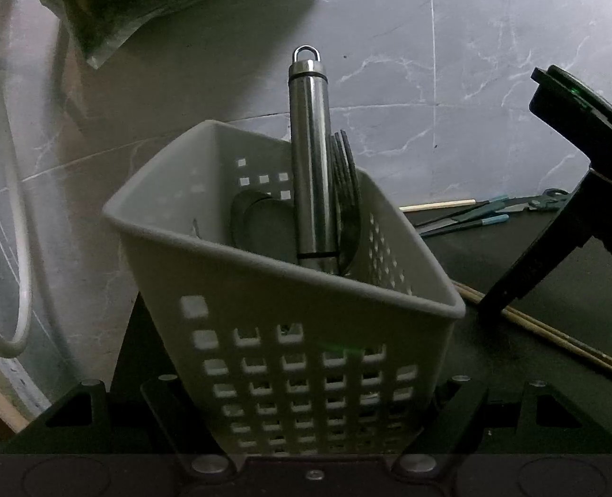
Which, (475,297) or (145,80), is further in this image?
(145,80)

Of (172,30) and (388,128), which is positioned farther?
(388,128)

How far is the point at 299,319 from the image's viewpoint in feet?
0.253

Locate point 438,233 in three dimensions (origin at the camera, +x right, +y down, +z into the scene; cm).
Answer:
(15.4, -1.9, 39.1)

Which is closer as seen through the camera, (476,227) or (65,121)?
(65,121)

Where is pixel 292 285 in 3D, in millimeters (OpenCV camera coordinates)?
(-3, 8, 73)

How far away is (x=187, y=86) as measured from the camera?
338 millimetres

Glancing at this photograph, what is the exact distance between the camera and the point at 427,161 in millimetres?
430

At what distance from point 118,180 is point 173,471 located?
0.394 m

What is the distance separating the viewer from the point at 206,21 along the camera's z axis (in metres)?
0.306

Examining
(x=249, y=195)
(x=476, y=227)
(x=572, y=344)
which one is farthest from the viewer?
(x=476, y=227)

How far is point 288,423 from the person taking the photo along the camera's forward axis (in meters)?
0.095

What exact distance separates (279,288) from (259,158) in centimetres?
11.0

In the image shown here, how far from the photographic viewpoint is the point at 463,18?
13.41 inches

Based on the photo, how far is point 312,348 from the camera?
0.266ft

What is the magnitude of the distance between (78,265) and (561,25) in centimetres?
78.0

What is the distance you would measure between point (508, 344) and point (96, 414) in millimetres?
270

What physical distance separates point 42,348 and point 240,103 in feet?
1.519

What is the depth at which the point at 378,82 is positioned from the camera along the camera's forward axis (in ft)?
1.220

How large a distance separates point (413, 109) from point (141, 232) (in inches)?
15.72

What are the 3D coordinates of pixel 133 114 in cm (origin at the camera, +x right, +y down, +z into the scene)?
(-19.0, -15.1, 33.8)

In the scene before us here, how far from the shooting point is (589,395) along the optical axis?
6.95 inches

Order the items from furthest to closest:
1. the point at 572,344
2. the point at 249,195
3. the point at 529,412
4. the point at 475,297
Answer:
the point at 475,297, the point at 572,344, the point at 249,195, the point at 529,412
